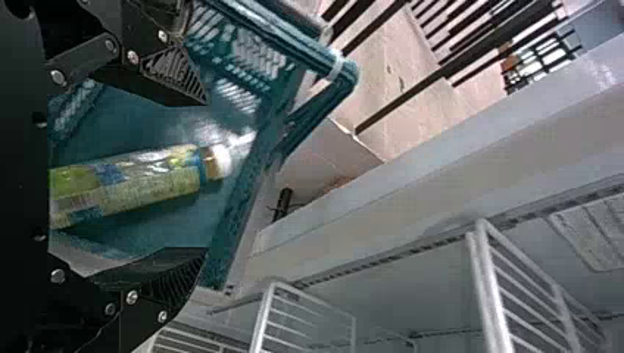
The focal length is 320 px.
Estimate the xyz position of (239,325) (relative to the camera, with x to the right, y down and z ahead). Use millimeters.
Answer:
(-183, 355, 749)

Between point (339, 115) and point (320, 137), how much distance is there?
11.3 centimetres

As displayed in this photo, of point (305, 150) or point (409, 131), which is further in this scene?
point (409, 131)

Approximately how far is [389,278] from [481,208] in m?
0.181

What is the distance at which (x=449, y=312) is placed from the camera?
0.471 metres

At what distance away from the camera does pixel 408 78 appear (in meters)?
2.033

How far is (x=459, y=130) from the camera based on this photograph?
0.813ft

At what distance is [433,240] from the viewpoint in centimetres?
32.5

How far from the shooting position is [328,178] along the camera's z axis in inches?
58.16

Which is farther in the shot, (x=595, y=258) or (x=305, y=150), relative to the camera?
(x=305, y=150)

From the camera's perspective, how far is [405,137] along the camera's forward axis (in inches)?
62.77

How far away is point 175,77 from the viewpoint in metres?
0.158

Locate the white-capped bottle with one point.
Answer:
(139, 181)

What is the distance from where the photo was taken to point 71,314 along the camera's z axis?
10.3cm

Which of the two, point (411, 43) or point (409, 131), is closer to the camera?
point (409, 131)

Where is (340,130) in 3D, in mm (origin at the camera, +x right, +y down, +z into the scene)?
(90, -171, 1219)

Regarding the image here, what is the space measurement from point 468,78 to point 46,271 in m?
3.495

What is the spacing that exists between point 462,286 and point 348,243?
0.165 metres
